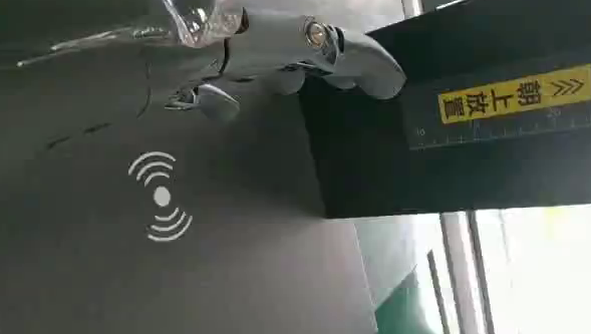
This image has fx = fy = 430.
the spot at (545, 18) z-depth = 27.5 cm
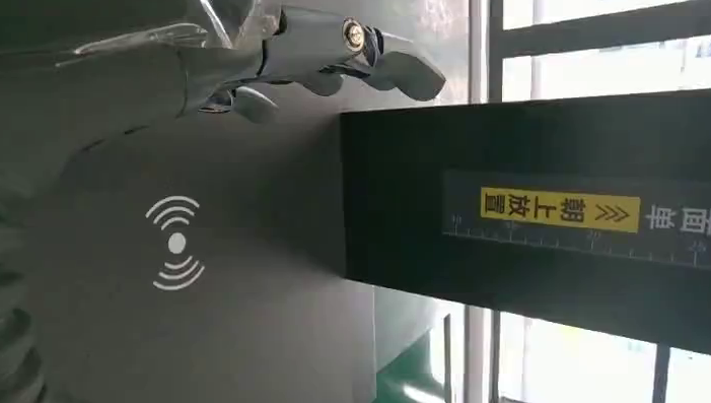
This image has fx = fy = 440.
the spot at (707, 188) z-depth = 24.5 cm
